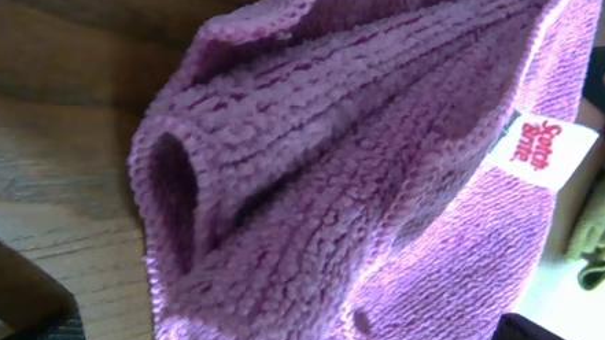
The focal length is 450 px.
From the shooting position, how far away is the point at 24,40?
0.071m

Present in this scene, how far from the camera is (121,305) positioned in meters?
0.104

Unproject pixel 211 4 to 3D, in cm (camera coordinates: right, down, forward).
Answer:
(-1.9, -3.4, 9.3)

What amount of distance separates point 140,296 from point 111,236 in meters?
0.020

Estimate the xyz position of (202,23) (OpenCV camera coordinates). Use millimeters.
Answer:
(-21, -30, 92)

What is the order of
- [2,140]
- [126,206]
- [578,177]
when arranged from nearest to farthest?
1. [2,140]
2. [126,206]
3. [578,177]

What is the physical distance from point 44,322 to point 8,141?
0.114 ft

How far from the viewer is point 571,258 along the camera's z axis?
43.3 cm

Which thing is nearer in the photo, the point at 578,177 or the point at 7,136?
the point at 7,136

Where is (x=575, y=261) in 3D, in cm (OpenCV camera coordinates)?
(26.2, 8.8, 43.6)

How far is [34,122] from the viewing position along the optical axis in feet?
0.251

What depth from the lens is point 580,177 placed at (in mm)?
377

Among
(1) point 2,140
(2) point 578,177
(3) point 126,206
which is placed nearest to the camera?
(1) point 2,140

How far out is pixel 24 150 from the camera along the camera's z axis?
0.077 m

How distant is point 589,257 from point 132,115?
0.463 meters

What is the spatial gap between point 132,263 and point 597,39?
0.968 ft

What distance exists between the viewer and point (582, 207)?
1.342 feet

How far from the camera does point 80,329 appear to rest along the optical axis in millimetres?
92

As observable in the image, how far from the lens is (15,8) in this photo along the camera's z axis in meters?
0.069
